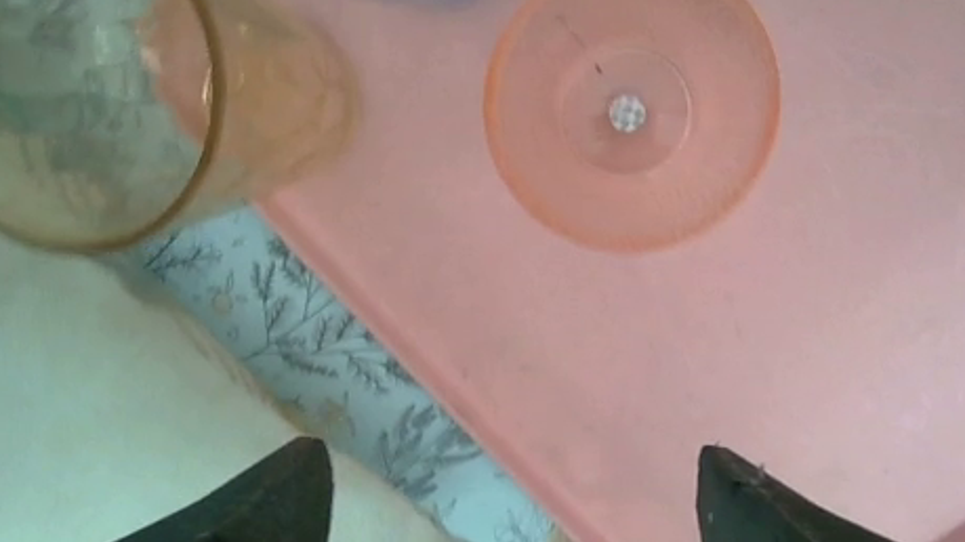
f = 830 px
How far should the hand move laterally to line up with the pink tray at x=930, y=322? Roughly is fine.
Right 16 cm.
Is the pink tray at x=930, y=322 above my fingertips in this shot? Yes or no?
Yes.
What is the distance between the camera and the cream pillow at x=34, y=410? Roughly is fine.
About 24 cm.
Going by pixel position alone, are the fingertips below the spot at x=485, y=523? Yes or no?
No.
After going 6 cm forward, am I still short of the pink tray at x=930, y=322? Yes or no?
Yes.
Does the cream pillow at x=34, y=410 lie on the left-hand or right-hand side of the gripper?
Left.
